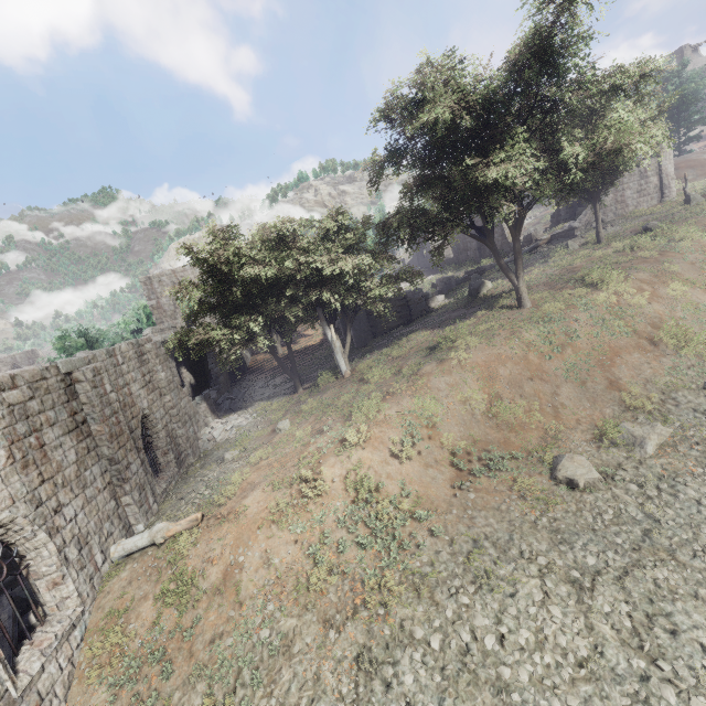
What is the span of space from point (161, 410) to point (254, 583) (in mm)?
10241

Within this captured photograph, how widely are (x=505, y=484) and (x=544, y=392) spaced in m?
4.40

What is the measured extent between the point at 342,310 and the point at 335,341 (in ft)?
6.12

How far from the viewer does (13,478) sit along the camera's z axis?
26.8ft

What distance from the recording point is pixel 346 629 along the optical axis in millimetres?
7656

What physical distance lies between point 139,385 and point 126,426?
2828 millimetres

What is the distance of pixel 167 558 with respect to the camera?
962 cm

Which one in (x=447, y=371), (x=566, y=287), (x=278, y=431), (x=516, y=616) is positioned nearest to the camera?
(x=516, y=616)

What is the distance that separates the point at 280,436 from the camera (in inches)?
600

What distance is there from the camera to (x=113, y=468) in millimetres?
11461

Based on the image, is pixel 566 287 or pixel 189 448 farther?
pixel 566 287

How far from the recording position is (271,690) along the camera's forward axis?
7.04 m

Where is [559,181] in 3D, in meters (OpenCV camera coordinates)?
(8.83, -7.33, 15.08)

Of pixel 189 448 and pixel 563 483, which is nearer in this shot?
pixel 563 483

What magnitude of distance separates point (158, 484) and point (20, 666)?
24.4ft

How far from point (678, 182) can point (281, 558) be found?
158 feet

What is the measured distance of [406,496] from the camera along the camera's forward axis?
10.2 meters

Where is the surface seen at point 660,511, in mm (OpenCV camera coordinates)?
(7710, 3973, 8859)

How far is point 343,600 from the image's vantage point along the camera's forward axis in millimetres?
8141

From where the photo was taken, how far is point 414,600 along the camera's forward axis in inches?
312

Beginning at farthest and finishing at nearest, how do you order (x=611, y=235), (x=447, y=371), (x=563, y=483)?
(x=611, y=235)
(x=447, y=371)
(x=563, y=483)

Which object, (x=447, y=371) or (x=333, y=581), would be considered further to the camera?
(x=447, y=371)

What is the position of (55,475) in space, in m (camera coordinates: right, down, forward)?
(-7.80, 3.23, 9.27)
